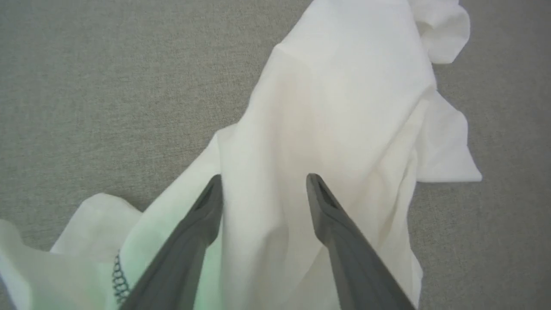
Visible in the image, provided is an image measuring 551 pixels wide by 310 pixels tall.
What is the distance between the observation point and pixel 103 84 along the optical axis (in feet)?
0.510

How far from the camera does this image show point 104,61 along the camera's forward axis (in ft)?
0.537

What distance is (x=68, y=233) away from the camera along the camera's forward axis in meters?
0.119

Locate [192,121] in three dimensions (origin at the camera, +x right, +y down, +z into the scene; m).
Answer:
(-0.057, -0.020, 0.149)

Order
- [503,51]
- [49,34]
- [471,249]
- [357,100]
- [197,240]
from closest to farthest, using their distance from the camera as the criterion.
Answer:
[197,240] < [357,100] < [471,249] < [49,34] < [503,51]

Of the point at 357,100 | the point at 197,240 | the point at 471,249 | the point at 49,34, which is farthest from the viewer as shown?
the point at 49,34

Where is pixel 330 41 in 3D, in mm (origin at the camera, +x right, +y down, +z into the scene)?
(37, -72, 138)

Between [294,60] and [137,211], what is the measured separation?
0.445ft

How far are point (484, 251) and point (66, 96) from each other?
1.092 ft

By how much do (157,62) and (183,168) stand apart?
3.65 inches

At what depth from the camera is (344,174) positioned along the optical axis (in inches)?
4.62

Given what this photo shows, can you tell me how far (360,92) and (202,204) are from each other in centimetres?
10.8

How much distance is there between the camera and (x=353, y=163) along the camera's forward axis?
11.8cm

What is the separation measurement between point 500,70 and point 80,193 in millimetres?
391

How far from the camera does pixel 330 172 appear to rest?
0.119 meters

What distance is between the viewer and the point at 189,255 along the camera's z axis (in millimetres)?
63

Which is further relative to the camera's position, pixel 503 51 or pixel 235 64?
pixel 503 51

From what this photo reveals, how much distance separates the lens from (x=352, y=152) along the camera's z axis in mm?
120

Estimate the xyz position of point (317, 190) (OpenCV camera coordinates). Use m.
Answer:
(0.018, 0.017, 0.089)

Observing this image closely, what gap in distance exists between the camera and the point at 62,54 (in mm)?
164

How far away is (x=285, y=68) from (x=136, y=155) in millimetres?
113

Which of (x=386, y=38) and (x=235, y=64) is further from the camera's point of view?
(x=235, y=64)

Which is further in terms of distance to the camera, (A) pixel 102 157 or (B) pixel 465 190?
(B) pixel 465 190
